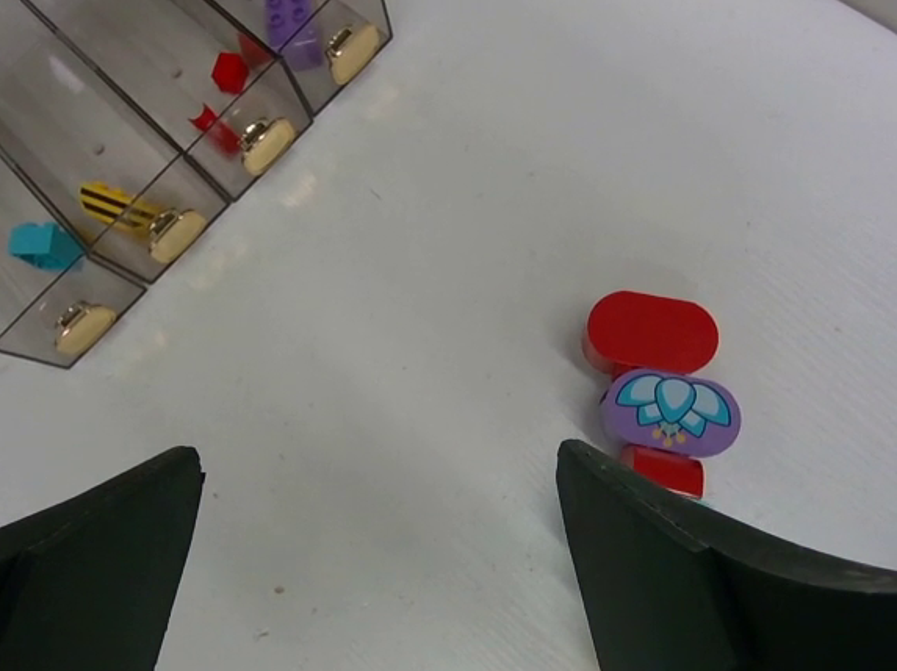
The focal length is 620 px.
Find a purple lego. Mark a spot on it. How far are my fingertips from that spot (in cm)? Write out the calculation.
Where the fingertips would meet: at (377, 457), depth ≈ 14.9 cm
Purple lego: at (669, 412), depth ≈ 29.9 cm
Ahead = object depth - fingertip depth = 29.9 - 14.9 = 15.0 cm
Right of the fingertips ≈ 13.6 cm
Down from the fingertips ≈ -0.2 cm
Distance = √(ahead² + right² + down²) = √(15.0² + 13.6² + (-0.2)²) = 20.2 cm
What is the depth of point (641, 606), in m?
0.098
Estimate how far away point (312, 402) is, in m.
0.381
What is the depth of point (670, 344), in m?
0.306
